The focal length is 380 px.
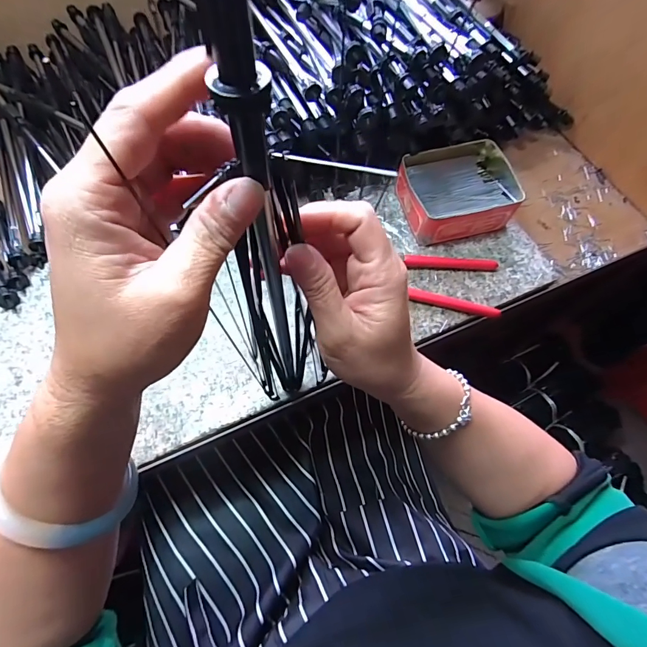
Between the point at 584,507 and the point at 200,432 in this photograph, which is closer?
the point at 584,507

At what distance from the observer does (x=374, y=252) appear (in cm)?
19.6

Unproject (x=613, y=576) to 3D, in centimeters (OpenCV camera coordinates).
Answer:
(17.2, 15.0, 22.7)

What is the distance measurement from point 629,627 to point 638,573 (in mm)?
35

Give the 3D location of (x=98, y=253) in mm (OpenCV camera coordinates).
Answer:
(-76, -24, 130)

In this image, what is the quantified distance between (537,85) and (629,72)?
98mm

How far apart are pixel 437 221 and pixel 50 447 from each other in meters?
0.388

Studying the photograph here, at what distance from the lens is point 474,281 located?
0.434 m

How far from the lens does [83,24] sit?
1.656 feet

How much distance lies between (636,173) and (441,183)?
266 mm

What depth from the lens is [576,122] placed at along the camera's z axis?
1.741ft

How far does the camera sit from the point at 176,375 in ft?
1.261

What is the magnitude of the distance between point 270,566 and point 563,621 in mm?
291

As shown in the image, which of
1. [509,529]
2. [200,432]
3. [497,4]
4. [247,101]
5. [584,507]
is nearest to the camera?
[247,101]

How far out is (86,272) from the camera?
0.129 metres

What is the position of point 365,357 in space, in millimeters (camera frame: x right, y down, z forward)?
(23, 18, 207)

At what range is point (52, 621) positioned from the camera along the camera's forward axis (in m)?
0.186

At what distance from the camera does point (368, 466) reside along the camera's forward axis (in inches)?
19.11

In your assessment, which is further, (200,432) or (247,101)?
(200,432)

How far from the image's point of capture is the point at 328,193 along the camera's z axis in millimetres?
476

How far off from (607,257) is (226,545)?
574 mm

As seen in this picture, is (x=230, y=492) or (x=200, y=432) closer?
(x=200, y=432)

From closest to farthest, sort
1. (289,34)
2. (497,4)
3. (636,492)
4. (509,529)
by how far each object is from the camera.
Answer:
1. (509,529)
2. (289,34)
3. (497,4)
4. (636,492)
